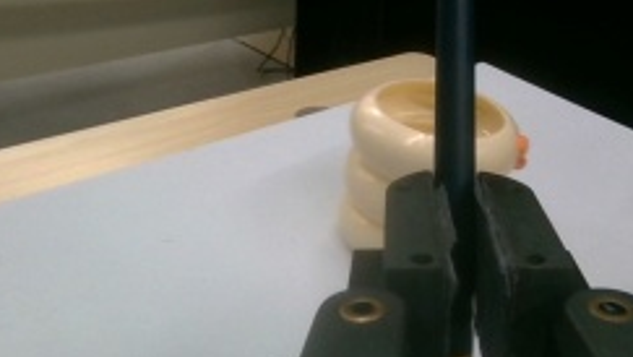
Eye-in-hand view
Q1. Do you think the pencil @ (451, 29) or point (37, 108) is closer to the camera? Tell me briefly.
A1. Checking the pencil @ (451, 29) against point (37, 108), the one with less depth is the pencil @ (451, 29).

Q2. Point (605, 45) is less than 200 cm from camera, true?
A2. yes

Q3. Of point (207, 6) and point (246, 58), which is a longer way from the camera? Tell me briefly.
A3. Of point (207, 6) and point (246, 58), the one sitting further away is point (246, 58).

